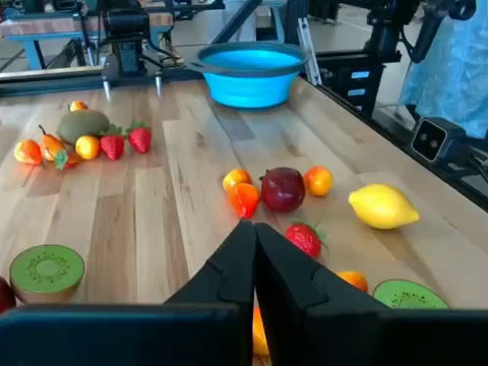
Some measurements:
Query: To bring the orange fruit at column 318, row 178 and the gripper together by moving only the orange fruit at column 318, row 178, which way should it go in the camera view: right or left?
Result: Left
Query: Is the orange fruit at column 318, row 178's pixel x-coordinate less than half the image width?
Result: No
